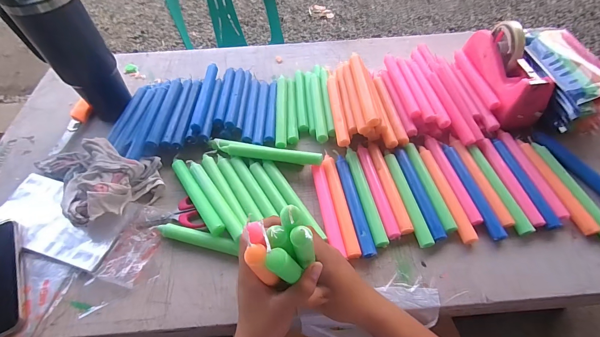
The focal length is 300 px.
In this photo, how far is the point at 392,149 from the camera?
1.605ft

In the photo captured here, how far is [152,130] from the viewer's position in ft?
1.619

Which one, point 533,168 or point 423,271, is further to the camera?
point 533,168

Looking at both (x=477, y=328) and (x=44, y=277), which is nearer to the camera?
(x=44, y=277)

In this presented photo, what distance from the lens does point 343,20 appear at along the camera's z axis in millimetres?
1938

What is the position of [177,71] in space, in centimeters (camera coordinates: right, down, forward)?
(-26.8, -21.2, 65.6)

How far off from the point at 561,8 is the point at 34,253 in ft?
8.695

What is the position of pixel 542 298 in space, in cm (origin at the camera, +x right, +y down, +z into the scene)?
(30.5, 16.4, 37.8)

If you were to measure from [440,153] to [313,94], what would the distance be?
24.3 centimetres

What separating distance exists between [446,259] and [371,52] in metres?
0.451

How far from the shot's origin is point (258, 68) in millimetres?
645

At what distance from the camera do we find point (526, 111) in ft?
1.597

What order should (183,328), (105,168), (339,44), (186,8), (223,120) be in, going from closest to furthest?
1. (183,328)
2. (105,168)
3. (223,120)
4. (339,44)
5. (186,8)

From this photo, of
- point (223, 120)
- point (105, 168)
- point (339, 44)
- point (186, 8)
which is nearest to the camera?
point (105, 168)

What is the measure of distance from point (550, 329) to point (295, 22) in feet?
6.405

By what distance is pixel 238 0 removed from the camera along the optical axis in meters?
2.126

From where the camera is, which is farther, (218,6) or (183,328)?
(218,6)

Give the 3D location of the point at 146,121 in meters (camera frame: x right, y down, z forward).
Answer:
(-0.258, -0.078, 0.506)

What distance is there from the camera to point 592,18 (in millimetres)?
1751

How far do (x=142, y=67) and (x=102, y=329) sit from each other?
20.44 inches

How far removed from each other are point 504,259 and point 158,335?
17.58 inches

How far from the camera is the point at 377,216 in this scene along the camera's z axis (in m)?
0.417

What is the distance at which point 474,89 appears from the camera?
0.526 meters
